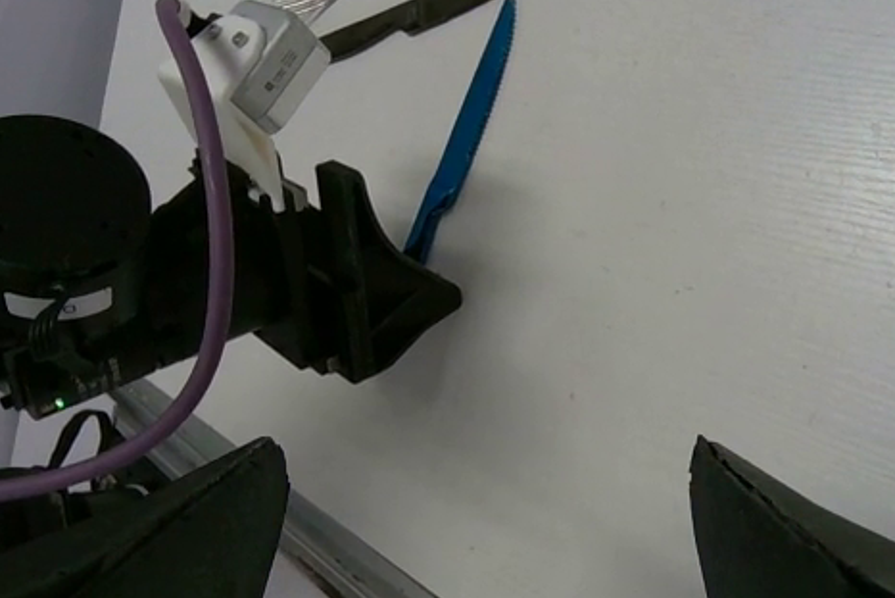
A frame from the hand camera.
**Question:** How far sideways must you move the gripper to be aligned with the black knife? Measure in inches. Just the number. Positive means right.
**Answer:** -1.9

